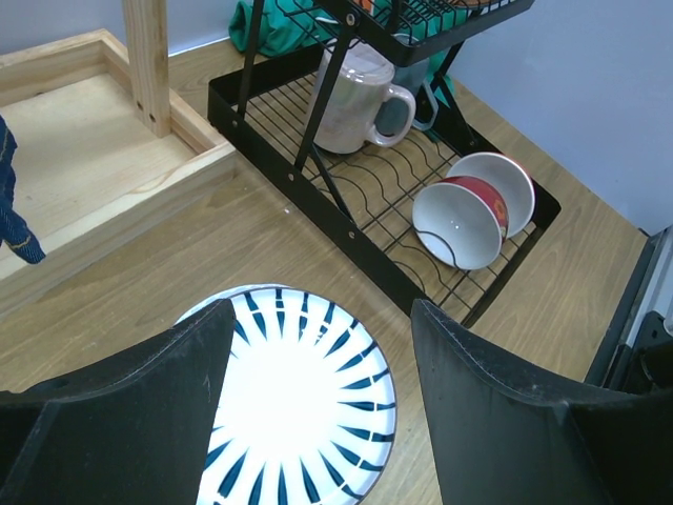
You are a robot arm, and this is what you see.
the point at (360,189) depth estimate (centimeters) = 54.2
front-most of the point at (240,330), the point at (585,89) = point at (240,330)
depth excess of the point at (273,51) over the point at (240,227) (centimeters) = 16.1
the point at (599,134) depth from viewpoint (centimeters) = 70.8
